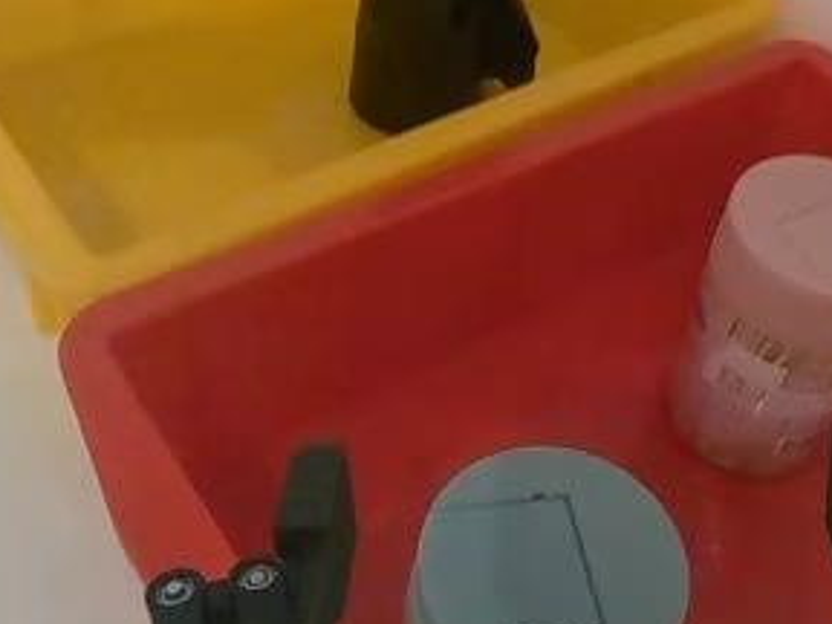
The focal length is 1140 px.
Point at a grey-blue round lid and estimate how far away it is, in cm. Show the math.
Location: (550, 579)
Edge pixels: (410, 589), (686, 561)
Size in the image = sqrt((686 - 410)^2 + (589 - 561)^2) = 277 px
Physical size ≈ 5.0 cm
Depth = focal length * physical size / size in the image = 1140 * 5.0 / 277 = 20.6 cm
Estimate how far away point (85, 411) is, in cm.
22.5
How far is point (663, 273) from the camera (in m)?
0.36
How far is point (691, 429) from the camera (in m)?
0.31
